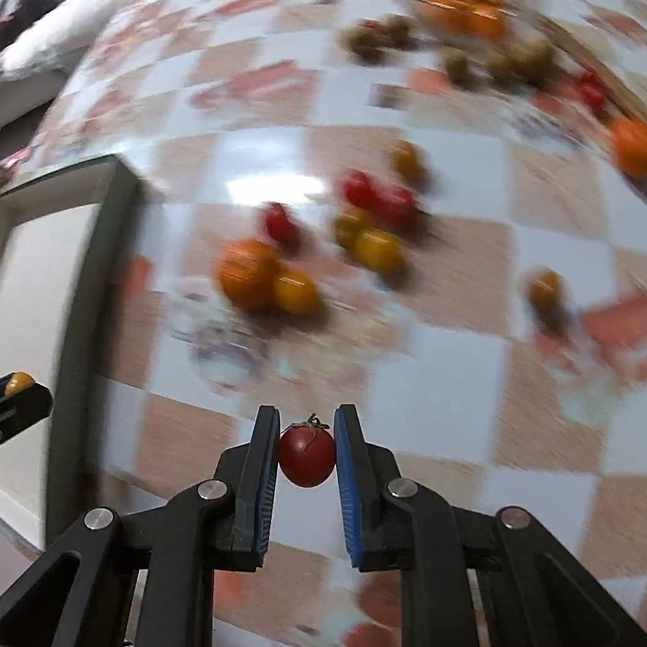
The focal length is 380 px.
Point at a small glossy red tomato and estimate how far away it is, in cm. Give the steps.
Pixel: (277, 222)
Opposite edges: (268, 203), (287, 243)
Size in pixels = √((287 - 268)² + (243 - 203)²) = 44 px
Actual size ≈ 2.5 cm
Distance from the camera = focal length × actual size / size in pixels = 380 × 2.5 / 44 = 21.6 cm
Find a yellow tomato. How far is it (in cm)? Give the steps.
Pixel: (379, 252)
Opposite edges: (356, 240), (403, 263)
Size in pixels = √((403 - 356)² + (263 - 240)²) = 52 px
Actual size ≈ 2.6 cm
Distance from the camera = focal length × actual size / size in pixels = 380 × 2.6 / 52 = 19.0 cm
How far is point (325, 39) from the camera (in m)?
0.251
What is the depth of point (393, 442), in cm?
17.2
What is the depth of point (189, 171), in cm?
24.9
